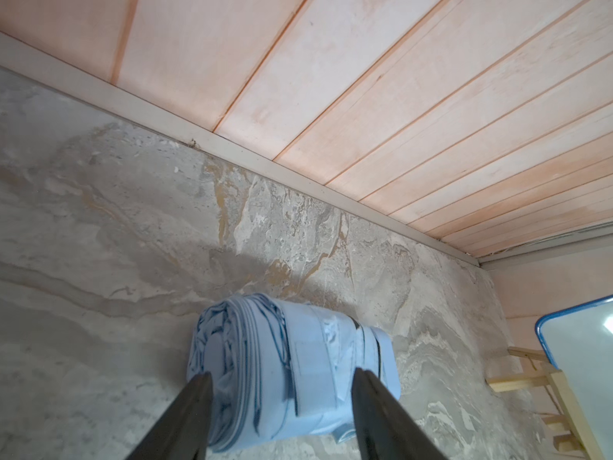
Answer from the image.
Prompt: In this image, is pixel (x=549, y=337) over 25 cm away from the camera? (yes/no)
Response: yes

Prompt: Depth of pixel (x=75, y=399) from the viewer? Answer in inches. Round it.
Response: 4

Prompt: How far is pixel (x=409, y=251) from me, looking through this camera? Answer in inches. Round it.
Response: 14

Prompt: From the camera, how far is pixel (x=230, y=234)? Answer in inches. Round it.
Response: 6

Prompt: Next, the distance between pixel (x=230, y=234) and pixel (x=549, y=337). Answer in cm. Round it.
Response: 45

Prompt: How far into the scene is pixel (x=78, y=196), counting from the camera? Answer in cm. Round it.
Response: 11

